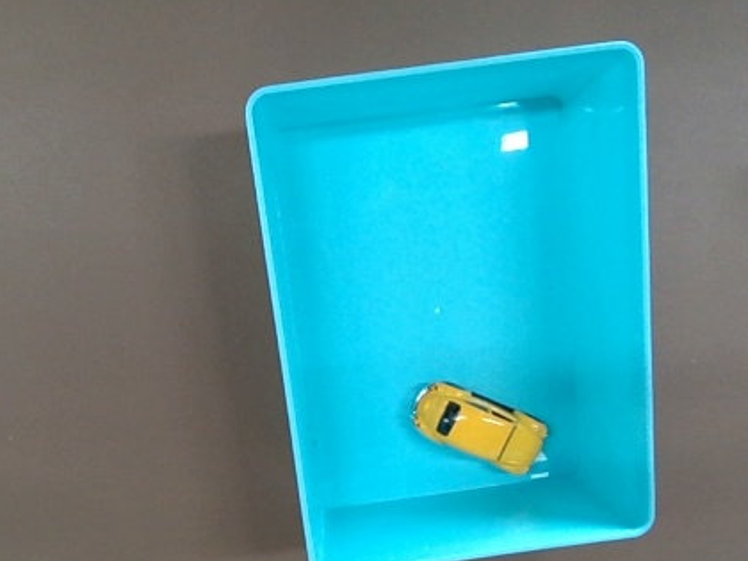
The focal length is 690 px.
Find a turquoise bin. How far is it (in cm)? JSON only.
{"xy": [455, 205], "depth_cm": 52.1}
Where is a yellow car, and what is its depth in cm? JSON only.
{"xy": [462, 419], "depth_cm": 52.2}
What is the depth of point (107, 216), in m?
0.514
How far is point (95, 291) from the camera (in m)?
0.525
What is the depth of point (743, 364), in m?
0.555
